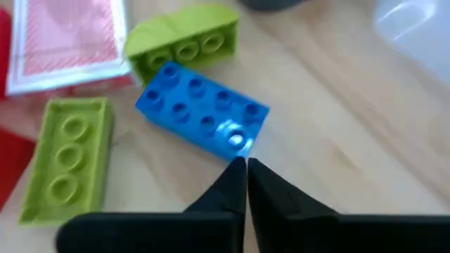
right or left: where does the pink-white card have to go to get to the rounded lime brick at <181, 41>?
Right
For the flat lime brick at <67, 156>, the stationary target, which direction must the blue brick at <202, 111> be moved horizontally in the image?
Left
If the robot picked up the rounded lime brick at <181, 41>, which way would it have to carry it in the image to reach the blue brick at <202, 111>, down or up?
Down
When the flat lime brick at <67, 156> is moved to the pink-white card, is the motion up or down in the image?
Up
